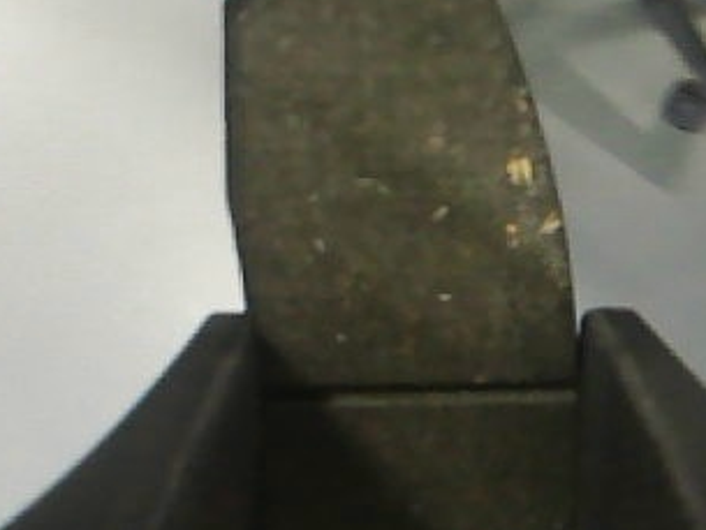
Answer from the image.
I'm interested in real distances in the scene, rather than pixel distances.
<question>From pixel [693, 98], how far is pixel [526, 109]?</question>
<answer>Around 140 centimeters.</answer>
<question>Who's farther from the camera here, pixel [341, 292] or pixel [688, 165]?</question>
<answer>Pixel [688, 165].</answer>
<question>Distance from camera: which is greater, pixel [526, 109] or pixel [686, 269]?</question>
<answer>Pixel [686, 269].</answer>
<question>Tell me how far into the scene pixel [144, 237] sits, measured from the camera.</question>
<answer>Around 127 centimeters.</answer>
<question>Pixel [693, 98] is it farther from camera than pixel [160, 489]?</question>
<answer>Yes.</answer>
